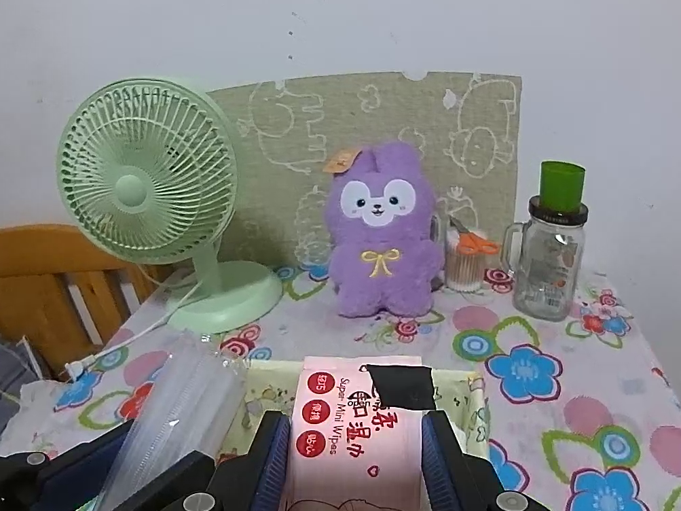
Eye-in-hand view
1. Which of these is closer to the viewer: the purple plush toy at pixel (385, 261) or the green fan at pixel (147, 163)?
the green fan
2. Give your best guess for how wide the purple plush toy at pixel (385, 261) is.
11.9 centimetres
